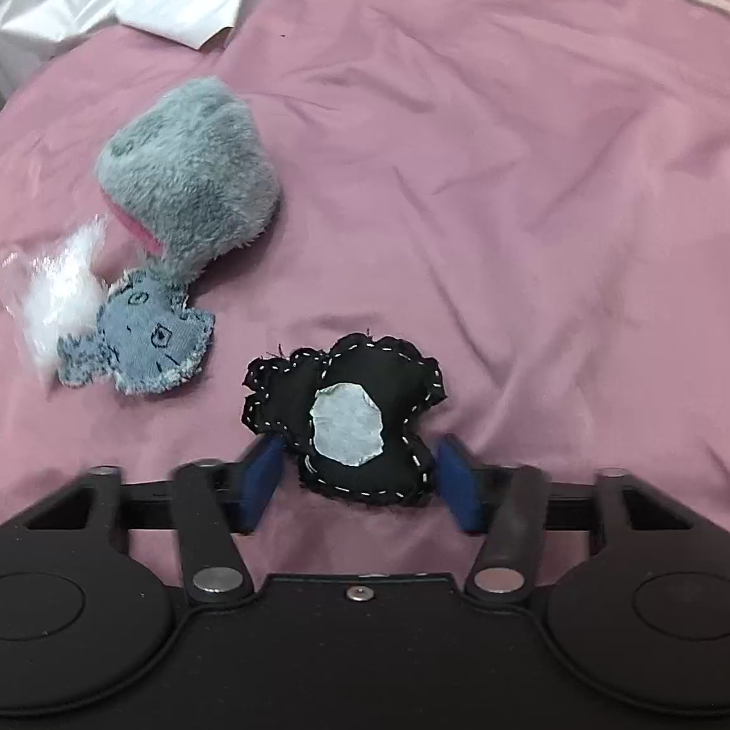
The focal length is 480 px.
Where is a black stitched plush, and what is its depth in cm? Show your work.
Location: (354, 424)
Endpoints: (331, 497), (351, 334)
Size in pixels = sqrt((351 - 331)^2 + (497 - 334)^2) = 164 px
Actual size: about 4.7 cm
Distance = focal length * actual size / size in pixels = 480 * 4.7 / 164 = 13.8 cm
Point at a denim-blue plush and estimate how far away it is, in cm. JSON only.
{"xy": [142, 341], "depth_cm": 18.2}
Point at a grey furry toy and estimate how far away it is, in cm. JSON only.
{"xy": [190, 174], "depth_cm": 16.7}
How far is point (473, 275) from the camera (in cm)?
16.9
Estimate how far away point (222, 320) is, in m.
0.199
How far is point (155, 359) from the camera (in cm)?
18.1
